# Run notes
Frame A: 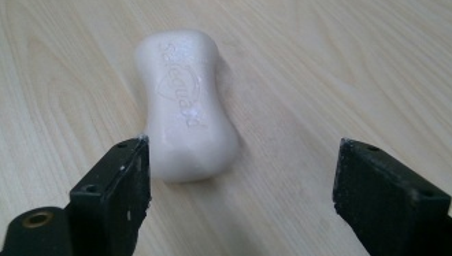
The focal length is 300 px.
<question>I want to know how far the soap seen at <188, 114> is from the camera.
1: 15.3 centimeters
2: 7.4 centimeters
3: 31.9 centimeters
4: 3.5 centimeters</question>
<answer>1</answer>
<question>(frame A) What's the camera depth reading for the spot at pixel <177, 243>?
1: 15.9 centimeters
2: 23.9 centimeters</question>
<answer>1</answer>
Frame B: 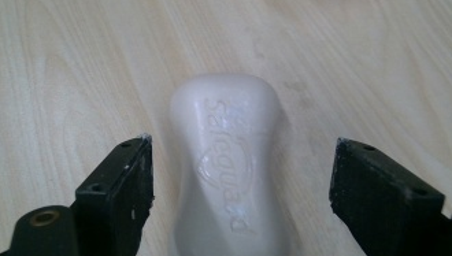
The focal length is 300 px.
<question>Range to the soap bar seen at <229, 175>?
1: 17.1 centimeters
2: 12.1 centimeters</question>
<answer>2</answer>
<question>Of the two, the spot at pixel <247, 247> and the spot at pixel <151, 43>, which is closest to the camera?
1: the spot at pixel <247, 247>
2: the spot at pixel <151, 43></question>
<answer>1</answer>
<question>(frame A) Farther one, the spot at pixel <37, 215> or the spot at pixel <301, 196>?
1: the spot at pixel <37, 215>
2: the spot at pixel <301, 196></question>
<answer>2</answer>
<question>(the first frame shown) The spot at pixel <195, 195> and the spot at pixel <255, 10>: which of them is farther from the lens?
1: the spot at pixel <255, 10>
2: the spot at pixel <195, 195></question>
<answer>1</answer>
